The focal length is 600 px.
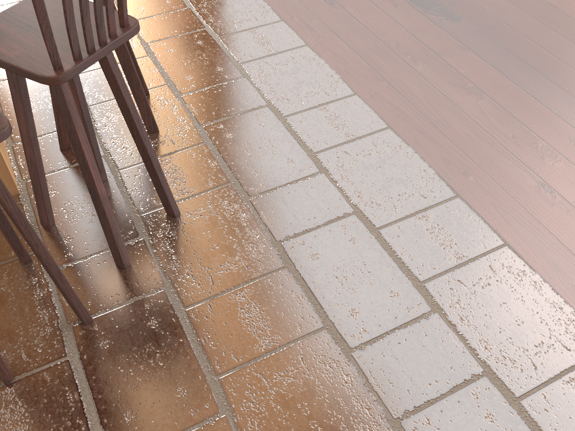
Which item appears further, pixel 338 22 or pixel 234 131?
pixel 338 22

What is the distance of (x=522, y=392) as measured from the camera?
1934mm

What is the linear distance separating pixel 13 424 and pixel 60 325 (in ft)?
1.18

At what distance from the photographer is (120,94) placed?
6.63 feet

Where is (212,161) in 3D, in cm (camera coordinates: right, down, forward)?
(-33, -24, 269)

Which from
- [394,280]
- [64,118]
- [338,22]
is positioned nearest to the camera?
[64,118]

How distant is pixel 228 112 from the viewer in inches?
116

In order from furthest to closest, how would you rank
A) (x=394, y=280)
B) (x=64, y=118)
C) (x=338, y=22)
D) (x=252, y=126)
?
(x=338, y=22), (x=252, y=126), (x=394, y=280), (x=64, y=118)

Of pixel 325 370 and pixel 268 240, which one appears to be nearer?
pixel 325 370

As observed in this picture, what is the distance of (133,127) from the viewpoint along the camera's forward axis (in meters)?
2.13

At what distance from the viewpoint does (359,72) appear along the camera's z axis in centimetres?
316

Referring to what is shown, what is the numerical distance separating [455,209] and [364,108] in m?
0.75

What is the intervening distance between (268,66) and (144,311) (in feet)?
5.26

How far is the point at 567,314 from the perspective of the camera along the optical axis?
2.13 meters

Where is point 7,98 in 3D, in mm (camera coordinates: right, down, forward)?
(-1400, -584, 3019)

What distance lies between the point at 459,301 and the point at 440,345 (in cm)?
20

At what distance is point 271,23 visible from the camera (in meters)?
3.51

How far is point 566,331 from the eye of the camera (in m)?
2.08

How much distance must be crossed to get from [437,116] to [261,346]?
1.50 m

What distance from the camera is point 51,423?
1.88 meters

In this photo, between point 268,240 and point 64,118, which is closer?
point 64,118

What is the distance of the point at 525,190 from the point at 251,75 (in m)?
1.48

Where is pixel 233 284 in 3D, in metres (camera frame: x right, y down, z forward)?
(-0.20, 0.26, 2.23)
